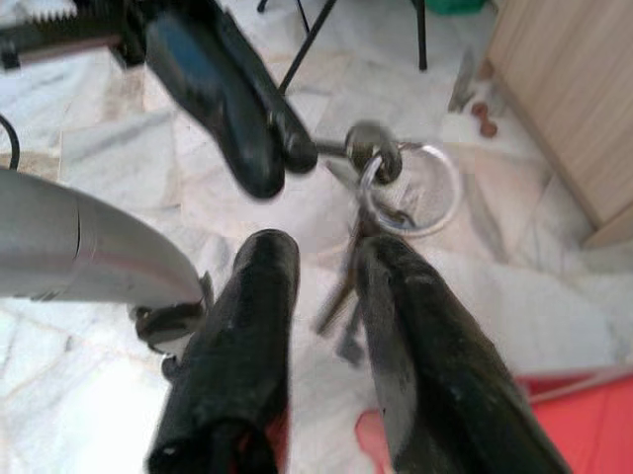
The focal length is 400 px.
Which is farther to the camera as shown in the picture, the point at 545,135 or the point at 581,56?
the point at 545,135

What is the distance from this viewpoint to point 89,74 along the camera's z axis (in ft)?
4.02

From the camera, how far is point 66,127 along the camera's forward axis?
3.703 ft

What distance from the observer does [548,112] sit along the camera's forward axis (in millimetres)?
889

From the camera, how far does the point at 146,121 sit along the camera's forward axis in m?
1.12

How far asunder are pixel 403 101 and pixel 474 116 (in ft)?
0.65

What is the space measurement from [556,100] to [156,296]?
2.953ft

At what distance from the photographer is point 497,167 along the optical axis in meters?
0.99

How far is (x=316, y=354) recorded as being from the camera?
2.651ft

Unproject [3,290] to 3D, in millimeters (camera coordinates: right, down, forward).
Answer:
(-209, 39, 266)

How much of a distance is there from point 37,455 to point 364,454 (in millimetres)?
616

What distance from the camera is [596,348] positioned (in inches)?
31.58

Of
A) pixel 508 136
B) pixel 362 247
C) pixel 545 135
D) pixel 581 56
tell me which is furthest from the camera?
pixel 508 136

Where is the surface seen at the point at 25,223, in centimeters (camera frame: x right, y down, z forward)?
(-18.8, -0.6, 25.7)

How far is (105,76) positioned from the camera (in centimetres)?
121.9

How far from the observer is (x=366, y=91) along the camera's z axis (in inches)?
44.83

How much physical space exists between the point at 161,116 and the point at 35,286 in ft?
3.17

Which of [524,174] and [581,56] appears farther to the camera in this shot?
[524,174]

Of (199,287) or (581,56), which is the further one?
(581,56)

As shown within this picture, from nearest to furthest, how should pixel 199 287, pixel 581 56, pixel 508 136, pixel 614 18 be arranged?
pixel 199 287 < pixel 614 18 < pixel 581 56 < pixel 508 136

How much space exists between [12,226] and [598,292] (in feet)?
3.32

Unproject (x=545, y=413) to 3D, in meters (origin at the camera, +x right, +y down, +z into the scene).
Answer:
(0.201, 0.157, 0.340)

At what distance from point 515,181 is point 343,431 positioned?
27.83 inches
